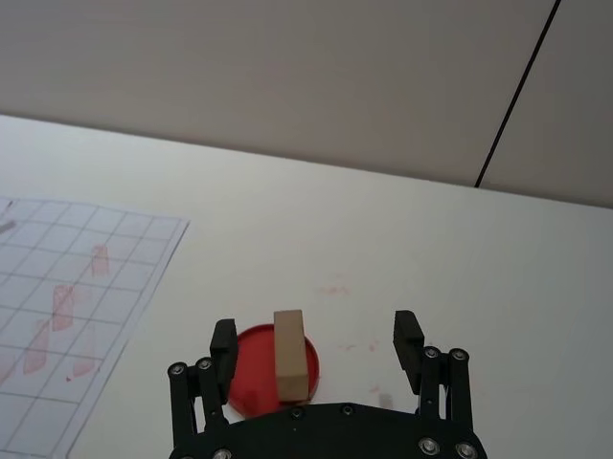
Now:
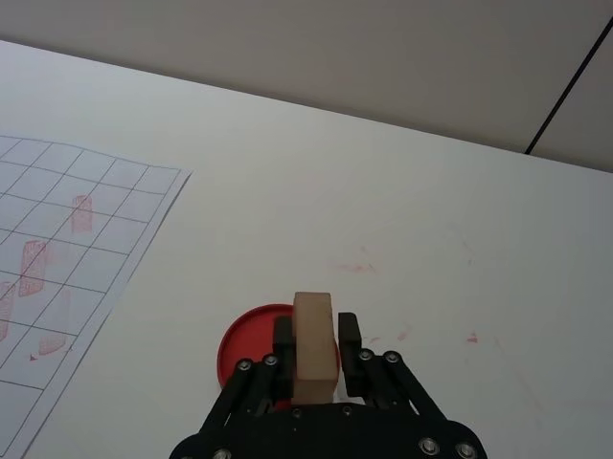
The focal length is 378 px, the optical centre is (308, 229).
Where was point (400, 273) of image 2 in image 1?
[369, 293]
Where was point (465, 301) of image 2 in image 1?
[424, 312]
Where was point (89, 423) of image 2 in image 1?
[118, 428]
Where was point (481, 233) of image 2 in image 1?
[436, 256]
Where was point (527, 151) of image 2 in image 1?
[476, 185]
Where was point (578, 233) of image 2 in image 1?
[518, 250]
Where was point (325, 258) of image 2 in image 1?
[305, 284]
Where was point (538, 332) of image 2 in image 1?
[486, 333]
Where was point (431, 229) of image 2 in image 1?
[394, 254]
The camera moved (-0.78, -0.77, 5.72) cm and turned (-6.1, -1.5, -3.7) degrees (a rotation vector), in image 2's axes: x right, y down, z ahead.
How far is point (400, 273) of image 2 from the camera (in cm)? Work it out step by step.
Same point in image 1: (369, 293)
Lens distortion: small
Without the rotation = (369, 293) rotated by (6.1, 1.5, 3.7) degrees = (375, 256)
Parallax in x = 375 - 400 = -25 px
Pixels from centre = 375 - 308 = 67 px
Depth = (focal length · move right - pixels from centre · move ahead) / parallax = (378 · (-0.78) - 67 · 5.72) / (-25) = (-294.84 - 383.24) / (-25) = -678.08 / (-25) = 27.1 cm
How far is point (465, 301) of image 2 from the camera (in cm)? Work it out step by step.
Same point in image 1: (424, 312)
Lens distortion: small
Without the rotation = (424, 312) rotated by (6.1, 1.5, 3.7) degrees = (428, 279)
Parallax in x = 428 - 465 = -37 px
Pixels from centre = 428 - 308 = 120 px
Depth = (focal length · move right - pixels from centre · move ahead) / parallax = (378 · (-0.78) - 120 · 5.72) / (-37) = (-294.84 - 686.4) / (-37) = -981.24 / (-37) = 26.5 cm
